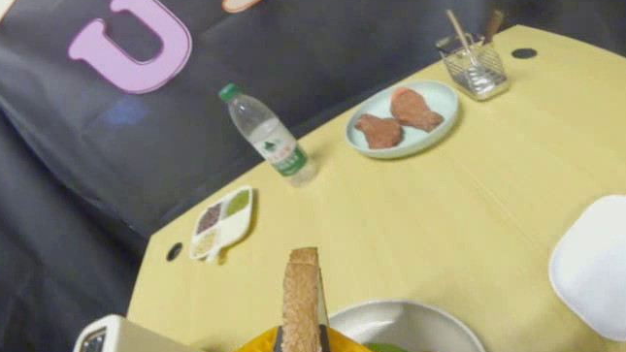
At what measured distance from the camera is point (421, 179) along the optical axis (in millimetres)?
433

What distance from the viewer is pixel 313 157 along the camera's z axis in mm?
645

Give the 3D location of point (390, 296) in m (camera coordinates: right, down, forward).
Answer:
(0.084, 0.146, 0.310)

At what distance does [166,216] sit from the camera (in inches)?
35.05

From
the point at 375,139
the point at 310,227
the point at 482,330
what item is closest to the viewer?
the point at 482,330

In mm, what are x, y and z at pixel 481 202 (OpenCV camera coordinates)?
(205, 32, 347)

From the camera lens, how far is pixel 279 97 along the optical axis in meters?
0.78

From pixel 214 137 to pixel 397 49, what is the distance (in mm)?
538

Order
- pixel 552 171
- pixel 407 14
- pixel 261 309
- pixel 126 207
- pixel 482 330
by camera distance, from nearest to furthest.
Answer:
pixel 482 330 → pixel 552 171 → pixel 261 309 → pixel 407 14 → pixel 126 207

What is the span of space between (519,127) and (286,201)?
420 millimetres

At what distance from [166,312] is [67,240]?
504mm

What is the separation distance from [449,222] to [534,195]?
0.11 metres

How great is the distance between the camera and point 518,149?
0.37m

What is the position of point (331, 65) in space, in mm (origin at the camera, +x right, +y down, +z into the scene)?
(46, -315, 744)

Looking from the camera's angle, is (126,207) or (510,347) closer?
(510,347)

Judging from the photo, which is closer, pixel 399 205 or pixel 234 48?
pixel 399 205

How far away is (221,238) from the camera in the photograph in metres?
0.55

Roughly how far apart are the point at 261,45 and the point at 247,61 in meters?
0.06

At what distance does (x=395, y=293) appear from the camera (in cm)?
30.9

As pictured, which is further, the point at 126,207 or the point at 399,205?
the point at 126,207

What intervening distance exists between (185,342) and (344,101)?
70.6 centimetres

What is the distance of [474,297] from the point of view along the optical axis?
0.26m

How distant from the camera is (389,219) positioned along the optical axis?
1.332 ft
